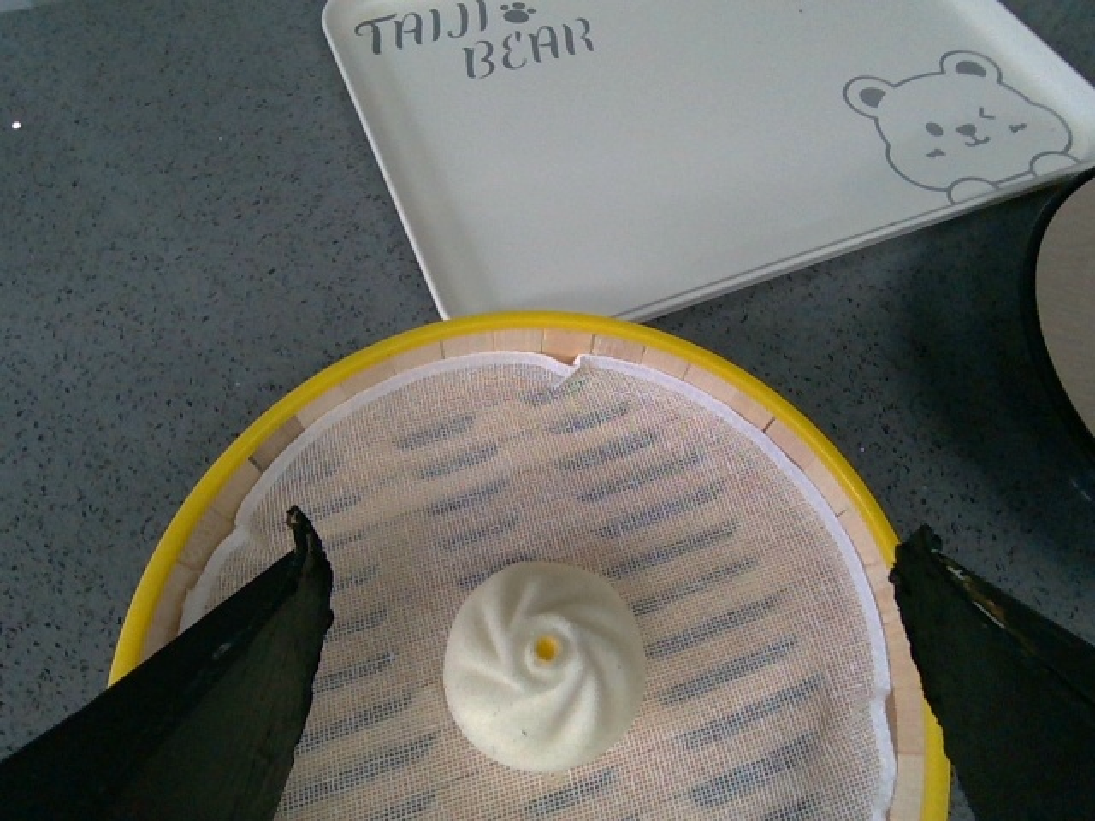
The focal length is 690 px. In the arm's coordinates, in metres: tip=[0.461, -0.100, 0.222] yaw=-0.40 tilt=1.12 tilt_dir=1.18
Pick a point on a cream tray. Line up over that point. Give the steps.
Cream tray: at (685, 139)
Where the gripper would land: (579, 697)
Gap right in the image ≈ 0.062 m
Gap up in the image ≈ 0.283 m
Image right, in the arm's axes = (cos(yaw), sin(yaw)) = (cos(-0.40), sin(-0.40)) = (0.921, -0.389)
Image up, in the arm's axes = (-sin(yaw), cos(yaw)) = (0.389, 0.921)
Move = gap right × image right + gap up × image up = 0.062 × (0.921, -0.389) + 0.283 × (0.389, 0.921) = (0.167, 0.237) m
Goal = tip + move = (0.461, -0.100) + (0.167, 0.237) = (0.628, 0.137) m
Length of the move = √(0.167² + 0.237²) = 0.290 m
Lined up to begin with (within 0.02 m)? 0.290 ≥ 0.02, so no
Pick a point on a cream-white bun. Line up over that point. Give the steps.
Cream-white bun: at (544, 664)
Where the gripper would land: (579, 697)
Gap right in the image ≈ -0.009 m
Gap up in the image ≈ 0.008 m
Image right, in the arm's axes = (cos(yaw), sin(yaw)) = (cos(-0.40), sin(-0.40)) = (0.921, -0.389)
Image up, in the arm's axes = (-sin(yaw), cos(yaw)) = (0.389, 0.921)
Move = gap right × image right + gap up × image up = -0.009 × (0.921, -0.389) + 0.008 × (0.389, 0.921) = (-0.005, 0.011) m
Goal = tip + move = (0.461, -0.100) + (-0.005, 0.011) = (0.456, -0.089) m
Length of the move = √((-0.005)² + 0.011²) = 0.012 m
Lined up to begin with (within 0.02 m)? 0.012 < 0.02, so yes
